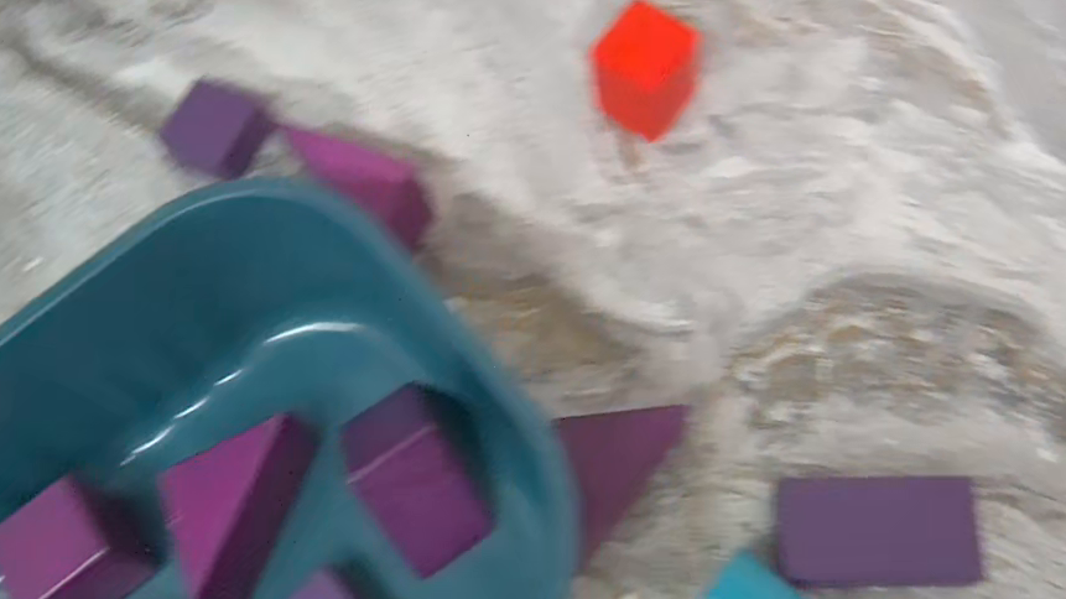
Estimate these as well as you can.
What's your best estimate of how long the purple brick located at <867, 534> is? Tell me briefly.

Taking its longest dimension, the purple brick located at <867, 534> measures about 6.1 cm.

